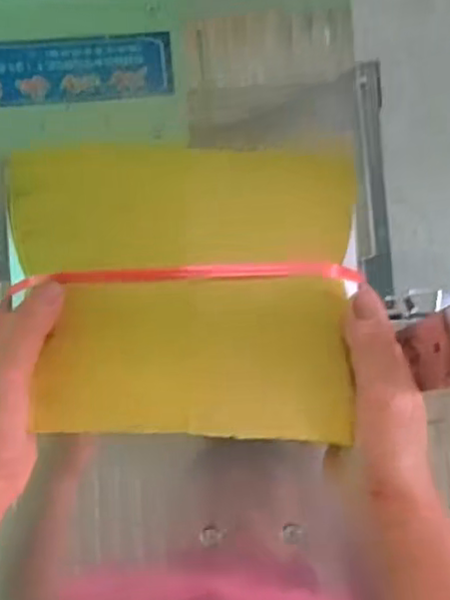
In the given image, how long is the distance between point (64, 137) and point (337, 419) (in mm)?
521

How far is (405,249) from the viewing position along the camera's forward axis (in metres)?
1.254

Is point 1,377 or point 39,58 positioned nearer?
point 1,377

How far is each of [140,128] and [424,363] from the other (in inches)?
18.47

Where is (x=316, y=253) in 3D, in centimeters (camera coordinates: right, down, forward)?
(5.2, -2.7, 37.8)

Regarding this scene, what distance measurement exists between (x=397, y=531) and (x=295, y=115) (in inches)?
13.80

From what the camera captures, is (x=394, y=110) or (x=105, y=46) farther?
(x=394, y=110)

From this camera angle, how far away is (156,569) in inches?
28.82

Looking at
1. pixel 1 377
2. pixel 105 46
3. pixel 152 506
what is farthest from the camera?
pixel 152 506

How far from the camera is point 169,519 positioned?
0.762 meters

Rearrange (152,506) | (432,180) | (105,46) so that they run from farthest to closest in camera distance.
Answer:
(432,180)
(152,506)
(105,46)

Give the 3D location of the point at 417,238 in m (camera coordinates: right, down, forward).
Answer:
(0.358, -0.114, 1.241)

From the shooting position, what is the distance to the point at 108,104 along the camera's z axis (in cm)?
71.5

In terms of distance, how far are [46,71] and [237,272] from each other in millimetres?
389

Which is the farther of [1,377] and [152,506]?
[152,506]

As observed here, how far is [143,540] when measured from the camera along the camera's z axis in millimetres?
740

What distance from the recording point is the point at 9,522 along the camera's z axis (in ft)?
1.771

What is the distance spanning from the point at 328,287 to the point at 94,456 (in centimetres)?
47.8

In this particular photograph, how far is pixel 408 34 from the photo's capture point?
1312mm

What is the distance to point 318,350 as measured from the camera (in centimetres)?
35.2

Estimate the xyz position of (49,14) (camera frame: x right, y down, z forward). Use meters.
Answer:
(-0.156, -0.252, 0.575)

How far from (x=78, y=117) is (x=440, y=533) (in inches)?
22.46

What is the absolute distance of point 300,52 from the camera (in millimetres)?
542
